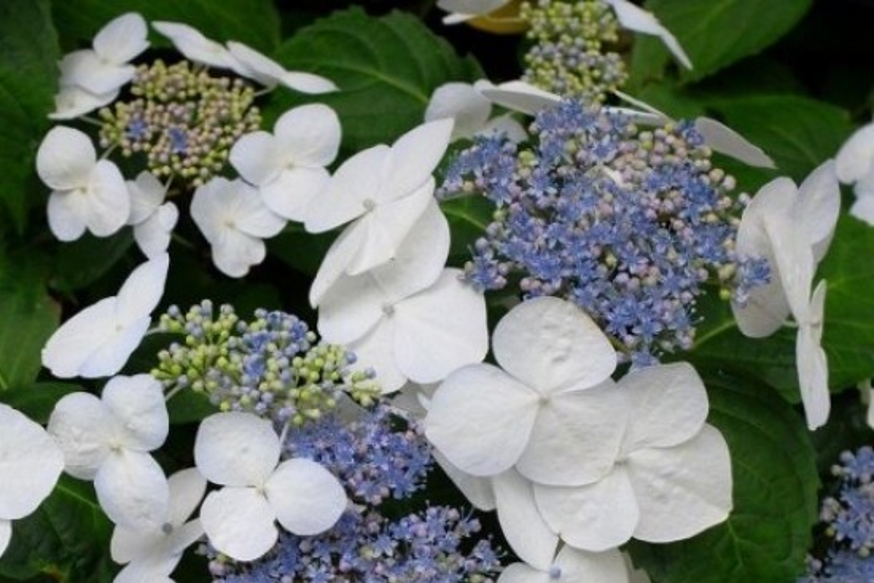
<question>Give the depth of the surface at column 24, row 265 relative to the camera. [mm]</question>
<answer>738mm.</answer>
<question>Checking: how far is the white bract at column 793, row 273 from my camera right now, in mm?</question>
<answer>642mm.</answer>
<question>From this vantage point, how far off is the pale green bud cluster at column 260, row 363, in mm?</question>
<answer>621mm.</answer>
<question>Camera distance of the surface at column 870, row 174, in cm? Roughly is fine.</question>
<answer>77cm.</answer>
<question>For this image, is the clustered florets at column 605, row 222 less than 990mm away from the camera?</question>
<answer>Yes.</answer>
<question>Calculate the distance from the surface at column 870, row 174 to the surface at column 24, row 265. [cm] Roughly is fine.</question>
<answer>26cm.</answer>
